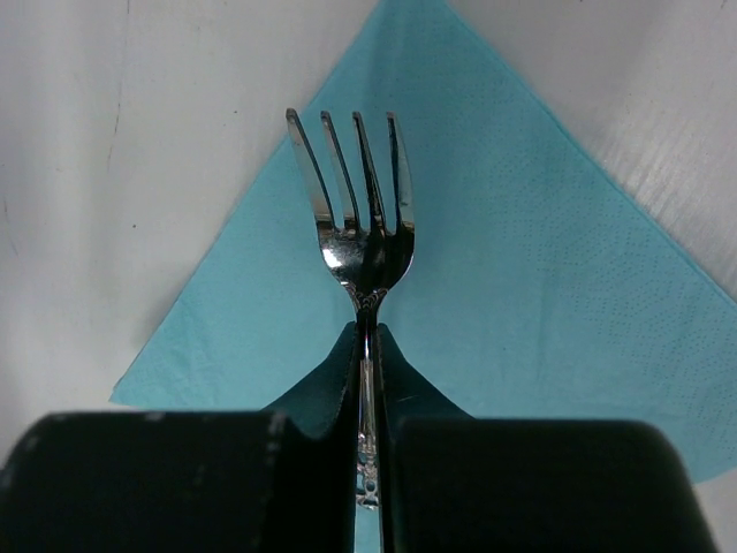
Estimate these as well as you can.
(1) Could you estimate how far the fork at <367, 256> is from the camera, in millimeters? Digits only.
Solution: 130
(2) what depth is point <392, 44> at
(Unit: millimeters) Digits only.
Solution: 128
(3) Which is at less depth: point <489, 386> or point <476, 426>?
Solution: point <476, 426>
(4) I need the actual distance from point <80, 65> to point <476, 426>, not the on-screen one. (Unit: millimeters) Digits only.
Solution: 186
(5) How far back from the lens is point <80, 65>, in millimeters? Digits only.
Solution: 156
